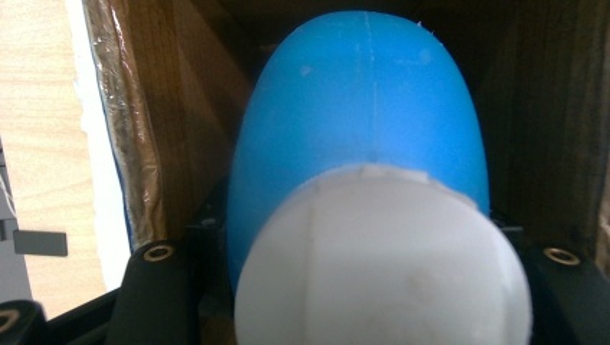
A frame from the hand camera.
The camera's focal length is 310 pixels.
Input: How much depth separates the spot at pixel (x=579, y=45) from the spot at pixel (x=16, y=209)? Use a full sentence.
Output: Along the optical axis, the spot at pixel (x=16, y=209) is offset behind the spot at pixel (x=579, y=45) by 7.5 inches.
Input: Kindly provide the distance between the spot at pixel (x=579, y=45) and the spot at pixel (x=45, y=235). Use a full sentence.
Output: Measured in 3D, the distance from the spot at pixel (x=579, y=45) to the spot at pixel (x=45, y=235) is 14.0 inches.
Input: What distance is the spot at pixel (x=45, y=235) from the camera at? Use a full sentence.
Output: In camera coordinates, the spot at pixel (x=45, y=235) has a depth of 10.4 inches.
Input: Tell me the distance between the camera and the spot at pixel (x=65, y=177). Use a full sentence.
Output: The picture puts the spot at pixel (x=65, y=177) at a depth of 10.1 inches.
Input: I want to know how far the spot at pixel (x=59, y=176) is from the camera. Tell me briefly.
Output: The spot at pixel (x=59, y=176) sits 10.0 inches from the camera.
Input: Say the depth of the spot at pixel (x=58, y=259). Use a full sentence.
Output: In this image, the depth of the spot at pixel (x=58, y=259) is roughly 10.6 inches.
